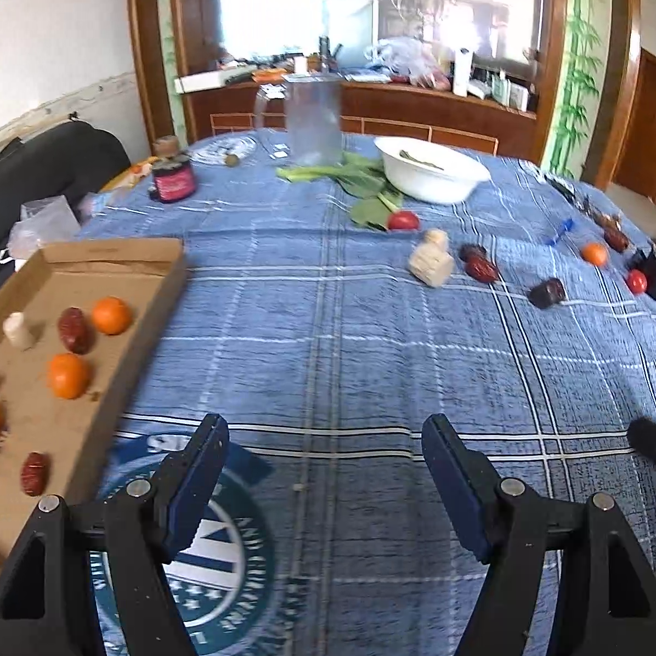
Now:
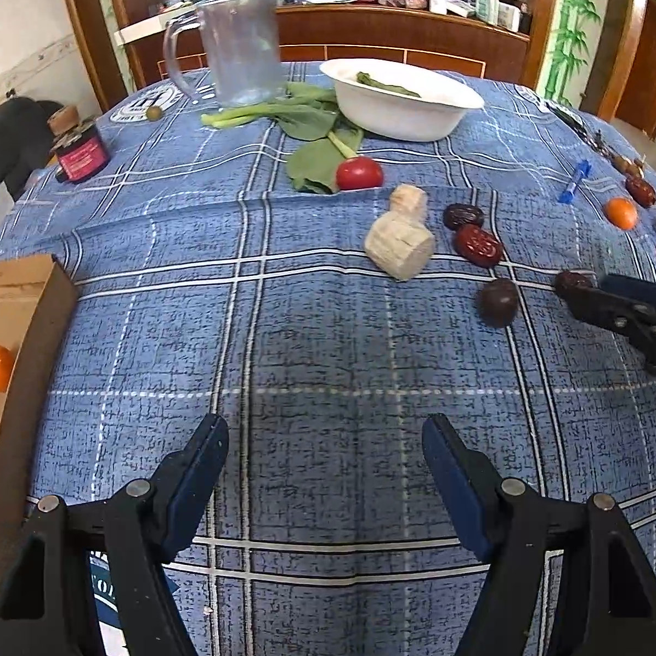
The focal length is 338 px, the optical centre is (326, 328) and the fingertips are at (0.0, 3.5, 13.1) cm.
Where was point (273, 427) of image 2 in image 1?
[355, 358]
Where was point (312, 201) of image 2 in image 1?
[373, 235]
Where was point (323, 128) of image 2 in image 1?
[373, 189]
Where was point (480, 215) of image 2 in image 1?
[484, 252]
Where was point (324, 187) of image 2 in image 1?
[381, 227]
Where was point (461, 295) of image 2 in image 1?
[471, 298]
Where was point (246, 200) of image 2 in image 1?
[328, 229]
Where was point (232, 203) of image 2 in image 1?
[318, 230]
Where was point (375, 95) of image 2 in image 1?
[413, 167]
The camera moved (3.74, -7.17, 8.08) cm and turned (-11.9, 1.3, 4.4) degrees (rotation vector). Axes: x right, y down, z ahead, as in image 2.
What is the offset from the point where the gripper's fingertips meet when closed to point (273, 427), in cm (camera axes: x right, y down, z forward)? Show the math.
In image 1: (355, 358)
Lens distortion: small
Without the rotation = (355, 358) rotated by (11.9, -1.3, -4.4) degrees = (347, 286)
Parallax in y = 286 − 427 = -141 px
Pixels from centre = 286 − 328 = -42 px
Depth = (focal length × move down − pixels from centre × move ahead) ÷ parallax = (338 × (-7.17) − (-42) × 8.08) ÷ (-141) = (-2423.46 − (-339.36)) ÷ (-141) = -2084.1 ÷ (-141) = 14.8 cm
Right of the camera ≈ -2.4 cm
Down from the camera ≈ 4.5 cm
Offset = (right, down, depth) − fingertips = (-2.4, 4.5, 14.8) − (0.0, 3.5, 13.1) = (-2.4, 1.0, 1.7) cm
Between the fingers? maybe
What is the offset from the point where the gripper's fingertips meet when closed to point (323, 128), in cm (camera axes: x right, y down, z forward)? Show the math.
In image 1: (373, 189)
Lens distortion: too large to triangulate
Depth by eye ≈ 25.9 cm
Right of the camera ≈ -0.3 cm
Down from the camera ≈ -17.6 cm
Offset = (right, down, depth) − fingertips = (-0.3, -17.6, 25.9) − (0.0, 3.5, 13.1) = (-0.3, -21.1, 12.8) cm
Between the fingers? no
